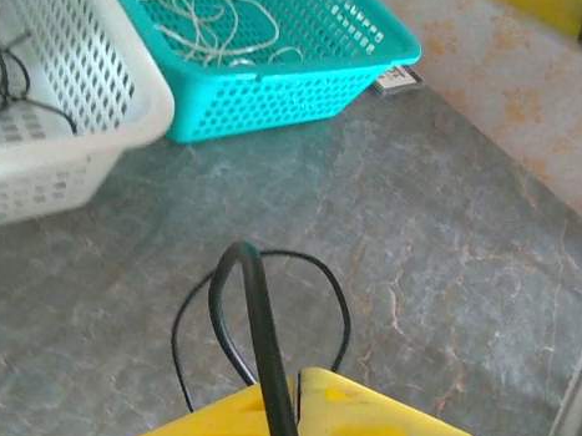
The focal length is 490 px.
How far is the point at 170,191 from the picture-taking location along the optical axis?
379 millimetres

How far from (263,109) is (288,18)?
0.188 meters

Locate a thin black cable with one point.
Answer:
[262,325]

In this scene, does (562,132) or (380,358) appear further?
(562,132)

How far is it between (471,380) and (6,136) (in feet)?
1.272

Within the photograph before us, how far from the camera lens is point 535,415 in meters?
0.378

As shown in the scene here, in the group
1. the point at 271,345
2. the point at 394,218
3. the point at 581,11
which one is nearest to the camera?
the point at 271,345

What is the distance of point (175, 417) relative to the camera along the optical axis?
284mm

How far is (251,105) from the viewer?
1.289 ft

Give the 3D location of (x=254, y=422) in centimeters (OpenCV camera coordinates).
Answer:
(-0.5, 3.0, 7.2)

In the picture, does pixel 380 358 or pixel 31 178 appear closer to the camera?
pixel 31 178

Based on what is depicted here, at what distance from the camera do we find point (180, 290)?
333 millimetres

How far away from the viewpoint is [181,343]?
1.021ft

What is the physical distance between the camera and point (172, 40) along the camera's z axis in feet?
1.591

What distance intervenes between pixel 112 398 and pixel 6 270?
0.334 ft

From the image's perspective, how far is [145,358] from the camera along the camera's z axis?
297 mm

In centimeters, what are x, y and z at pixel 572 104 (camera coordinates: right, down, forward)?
(34.3, -13.9, 58.5)

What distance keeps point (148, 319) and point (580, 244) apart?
18.78 inches
